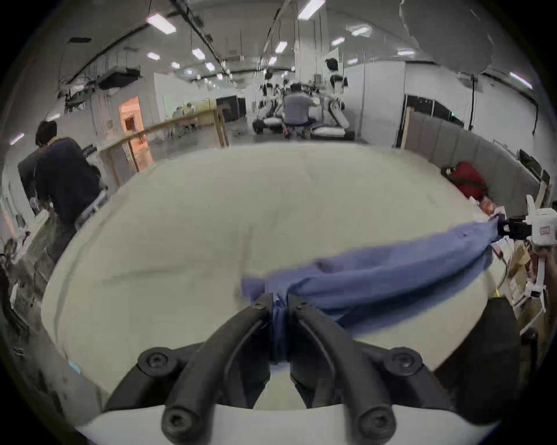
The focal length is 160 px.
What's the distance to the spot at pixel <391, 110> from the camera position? 191.3 cm.
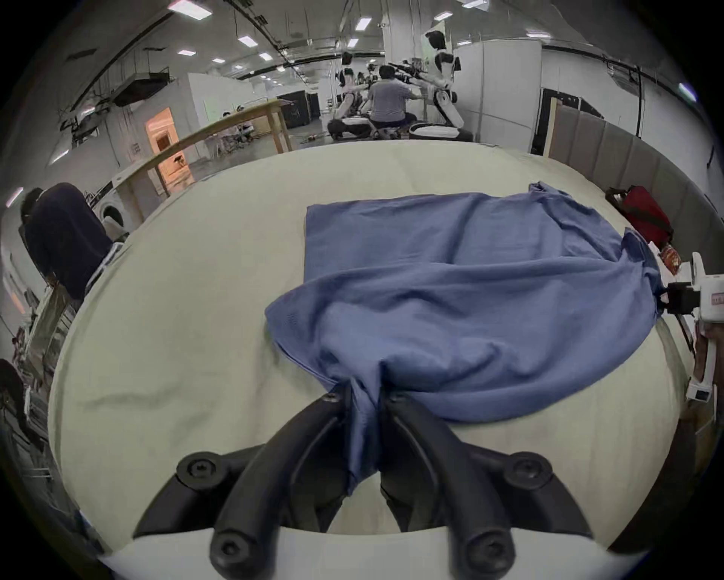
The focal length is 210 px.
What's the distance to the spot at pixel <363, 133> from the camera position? 275.4 cm.
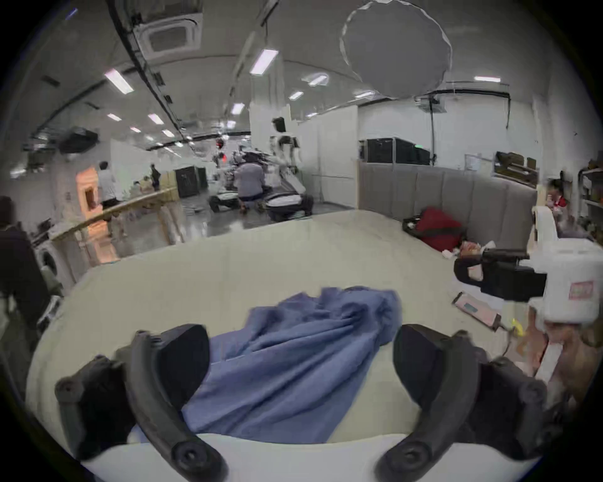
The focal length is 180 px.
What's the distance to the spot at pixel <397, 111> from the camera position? 488.5 cm.
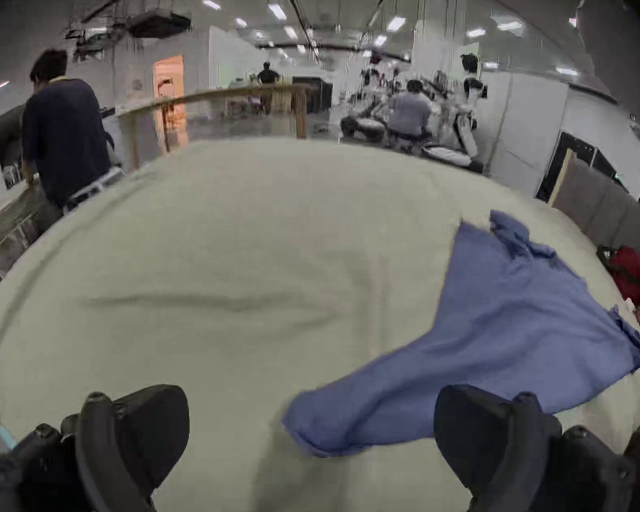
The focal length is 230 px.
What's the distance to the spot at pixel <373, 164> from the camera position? 68.9 cm.
